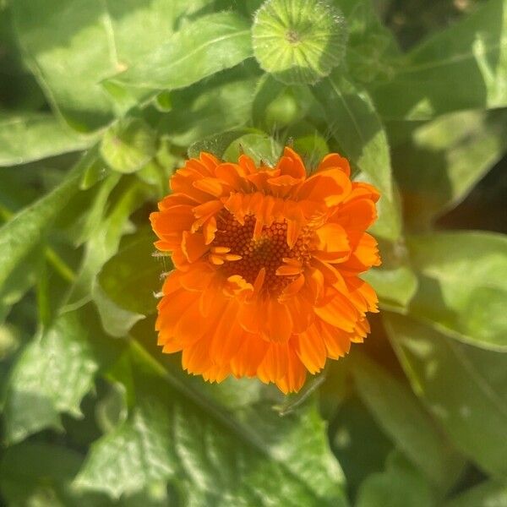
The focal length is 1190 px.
| max dimension of the flower center | 0.02 m |
| the flower disc at pixel (265, 267) real width | 0.05 m |
| the green leaf at pixel (212, 449) observed depth | 0.33 m |
